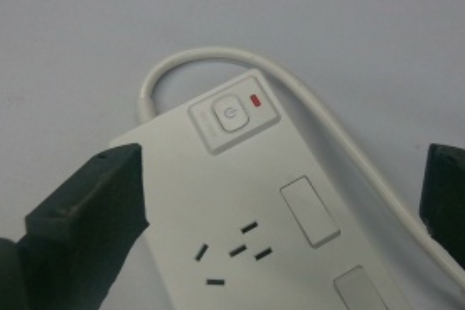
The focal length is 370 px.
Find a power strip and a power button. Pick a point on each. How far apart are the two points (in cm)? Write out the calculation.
Power strip: pixel (275, 275), depth ≈ 15.2 cm
Power button: pixel (229, 112), depth ≈ 17.7 cm
Gap across the image ≈ 7.3 cm
Depth gap = 17.7 - 15.2 = 2.5 cm
Distance = √(gap across the image² + depth gap²) = √(7.3² + 2.5²) = 7.7 cm
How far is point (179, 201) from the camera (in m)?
0.166
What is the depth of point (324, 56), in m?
0.213
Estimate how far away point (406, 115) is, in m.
0.197
